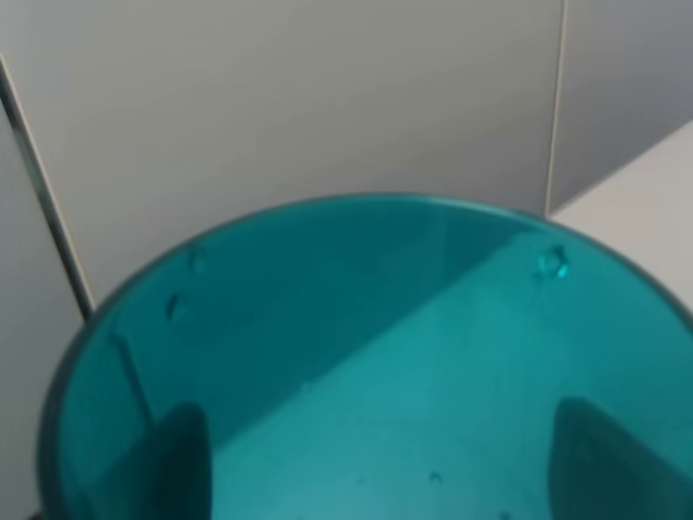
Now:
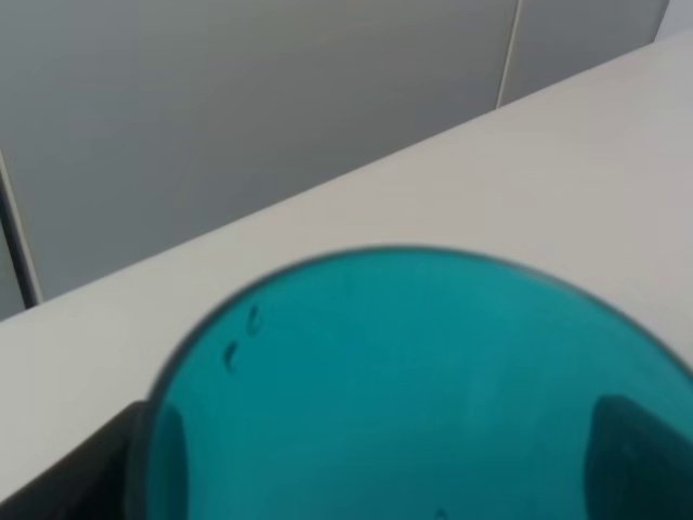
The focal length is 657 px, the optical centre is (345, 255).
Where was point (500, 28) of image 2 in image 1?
[544, 125]
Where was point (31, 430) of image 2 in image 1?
out of view
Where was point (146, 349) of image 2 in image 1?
out of view
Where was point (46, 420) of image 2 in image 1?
out of view
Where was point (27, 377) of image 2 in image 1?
out of view
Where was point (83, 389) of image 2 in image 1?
out of view
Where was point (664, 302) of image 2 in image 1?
out of view
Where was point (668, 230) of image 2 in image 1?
out of view
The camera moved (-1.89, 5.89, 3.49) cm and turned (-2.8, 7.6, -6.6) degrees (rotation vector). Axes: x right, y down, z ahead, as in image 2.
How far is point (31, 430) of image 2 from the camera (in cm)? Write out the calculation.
Match in image 1: out of view, so can't triangulate
Depth by eye ≈ 18.4 cm
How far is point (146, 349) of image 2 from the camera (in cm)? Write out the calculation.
Match in image 1: out of view, so can't triangulate
Depth by eye ≈ 21.3 cm
